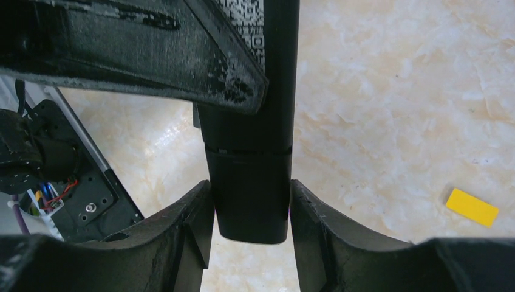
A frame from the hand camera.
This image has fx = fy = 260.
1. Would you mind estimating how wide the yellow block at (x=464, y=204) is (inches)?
1.0 in
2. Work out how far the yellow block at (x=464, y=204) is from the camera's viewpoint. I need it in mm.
312 mm
